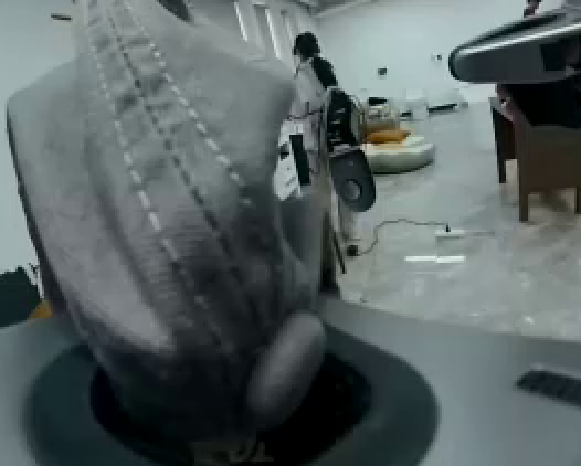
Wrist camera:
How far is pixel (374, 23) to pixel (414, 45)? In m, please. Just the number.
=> 0.74
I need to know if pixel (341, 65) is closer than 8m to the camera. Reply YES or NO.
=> YES
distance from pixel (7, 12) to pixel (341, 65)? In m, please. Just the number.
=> 5.16
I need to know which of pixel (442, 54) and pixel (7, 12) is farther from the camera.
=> pixel (442, 54)
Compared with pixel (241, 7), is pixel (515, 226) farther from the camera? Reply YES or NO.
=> NO
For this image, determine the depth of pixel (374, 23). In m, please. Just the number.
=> 4.70
